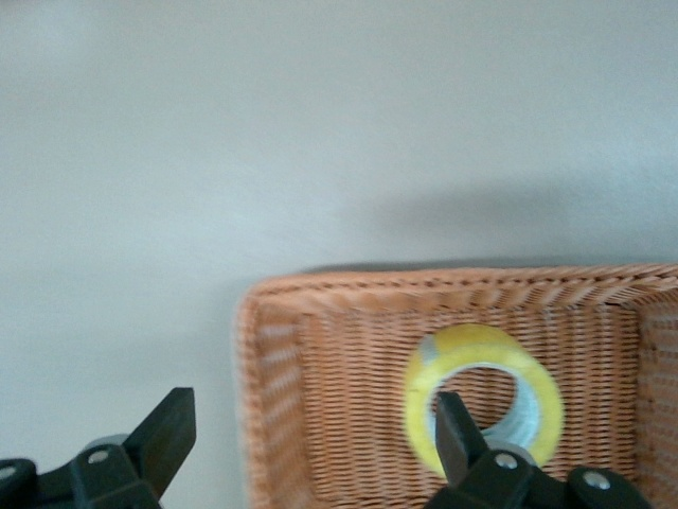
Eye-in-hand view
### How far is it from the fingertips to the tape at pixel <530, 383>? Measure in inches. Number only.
7.8

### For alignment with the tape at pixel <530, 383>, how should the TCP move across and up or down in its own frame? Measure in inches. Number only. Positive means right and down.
(5.7, 1.5)

